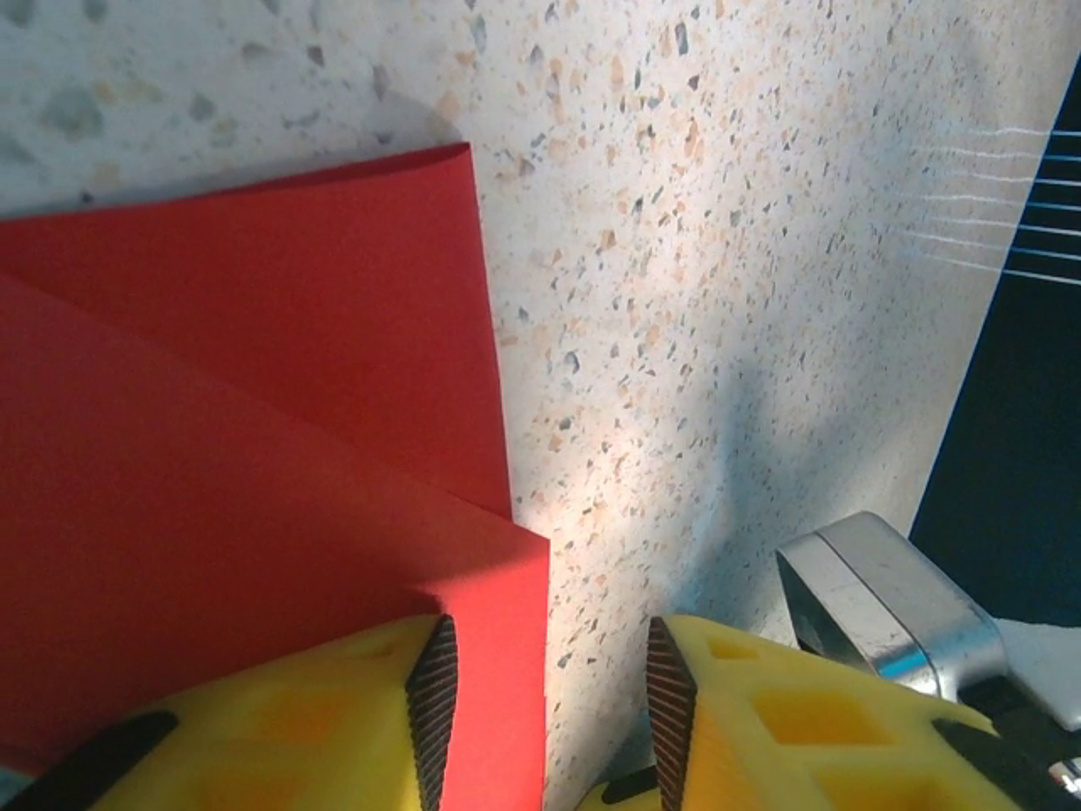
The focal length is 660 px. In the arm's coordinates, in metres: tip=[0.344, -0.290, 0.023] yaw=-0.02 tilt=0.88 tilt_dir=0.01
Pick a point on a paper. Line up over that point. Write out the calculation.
Paper: pixel (255, 475)
Going straight down, the gripper lands at: (485, 605)
Offset right in the picture ~ -0.029 m
Offset up in the picture ~ 0.036 m
Picture right, in the arm's axes = (cos(yaw), sin(yaw)) = (cos(-0.02), sin(-0.02)) = (1.000, -0.020)
Picture up, in the arm's axes = (-sin(yaw), cos(yaw)) = (0.020, 1.000)
Move = offset right * picture right + offset up * picture up = -0.029 * (1.000, -0.020) + 0.036 * (0.020, 1.000) = (-0.028, 0.037) m
Target = tip + move = (0.344, -0.290) + (-0.028, 0.037) = (0.316, -0.253) m
Length of the move = sqrt((-0.028)**2 + 0.037**2) = 0.046 m
Lined up before moving (within 0.02 m)? 0.046 >= 0.02, so no
